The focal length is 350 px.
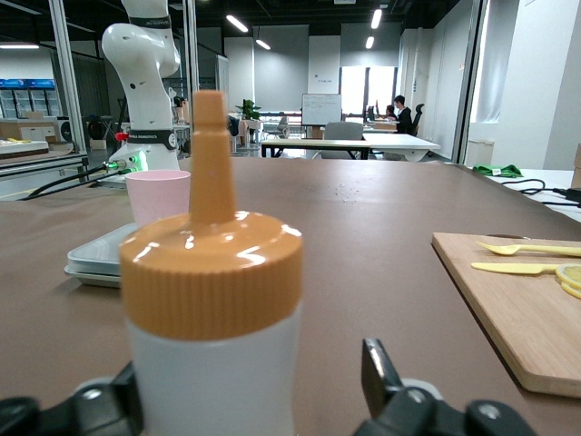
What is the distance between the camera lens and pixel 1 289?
15.56 inches

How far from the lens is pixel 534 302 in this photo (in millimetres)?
354

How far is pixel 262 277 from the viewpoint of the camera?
0.277 ft

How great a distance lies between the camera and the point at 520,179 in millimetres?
1177

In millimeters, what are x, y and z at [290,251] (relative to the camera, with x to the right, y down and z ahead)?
(0, 8, 91)

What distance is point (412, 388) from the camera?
10.9 centimetres

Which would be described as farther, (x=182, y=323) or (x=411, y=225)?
(x=411, y=225)

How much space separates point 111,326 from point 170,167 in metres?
0.72

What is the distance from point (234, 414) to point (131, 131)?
1002 mm

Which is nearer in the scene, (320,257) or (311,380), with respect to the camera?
(311,380)

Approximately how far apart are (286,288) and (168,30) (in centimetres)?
104.2

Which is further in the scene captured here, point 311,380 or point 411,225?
point 411,225

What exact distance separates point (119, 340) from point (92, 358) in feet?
0.09

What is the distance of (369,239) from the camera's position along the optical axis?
582mm

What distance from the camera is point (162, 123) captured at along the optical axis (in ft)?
3.12

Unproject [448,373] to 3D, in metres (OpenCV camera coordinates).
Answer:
(0.125, 0.124, 0.280)

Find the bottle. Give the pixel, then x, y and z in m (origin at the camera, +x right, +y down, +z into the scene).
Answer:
(213, 286), at (-0.018, 0.015, 0.081)

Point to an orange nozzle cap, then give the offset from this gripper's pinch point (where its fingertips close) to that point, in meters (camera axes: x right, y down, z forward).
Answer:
(210, 262), offset (-0.009, -0.050, -0.081)

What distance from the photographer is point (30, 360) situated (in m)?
0.28
